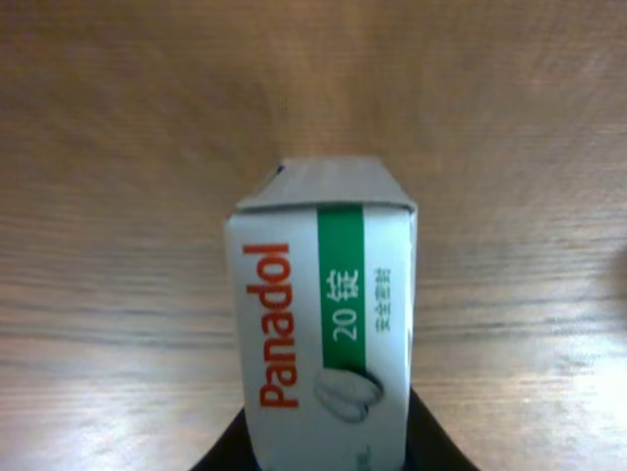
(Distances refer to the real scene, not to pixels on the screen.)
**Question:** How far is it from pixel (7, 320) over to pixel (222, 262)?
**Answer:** 2.9 inches.

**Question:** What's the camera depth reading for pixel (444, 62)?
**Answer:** 4.7 inches.

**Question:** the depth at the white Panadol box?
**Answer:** 2.3 inches.

